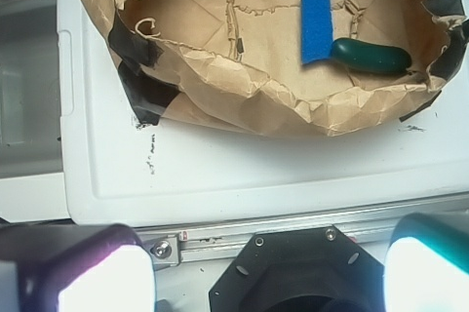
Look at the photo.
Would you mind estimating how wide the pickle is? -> 2.4cm
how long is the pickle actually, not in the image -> 7.0cm
